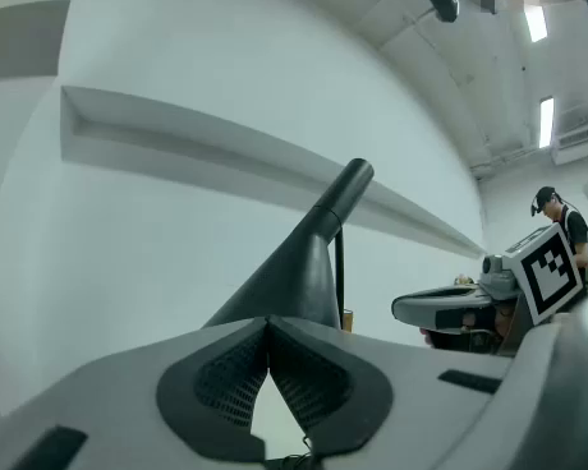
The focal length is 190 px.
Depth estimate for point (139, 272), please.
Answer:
40.0 cm.
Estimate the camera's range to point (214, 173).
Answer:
55.6 cm.
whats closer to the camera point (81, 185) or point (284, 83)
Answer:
Point (81, 185).
